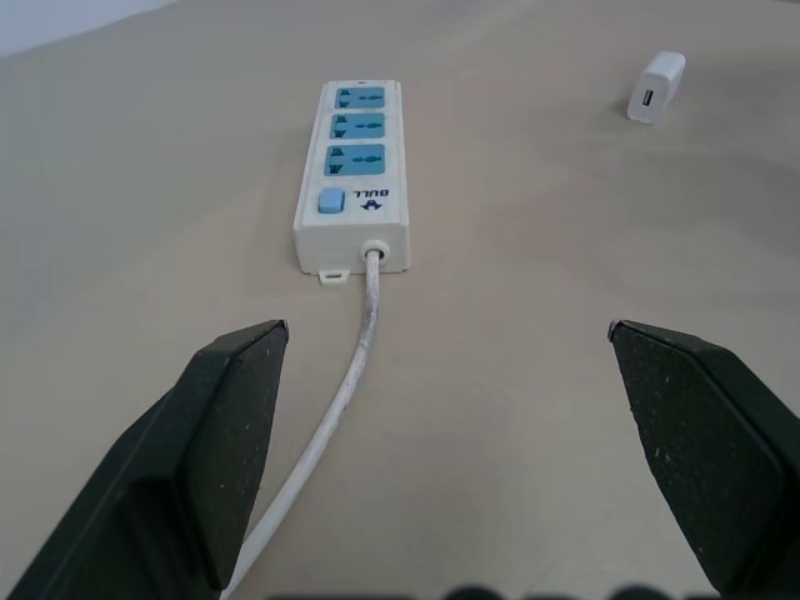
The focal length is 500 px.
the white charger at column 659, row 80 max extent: 5.3 centimetres.
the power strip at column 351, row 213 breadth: 5.3 centimetres.
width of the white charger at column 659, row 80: 2.7 centimetres.
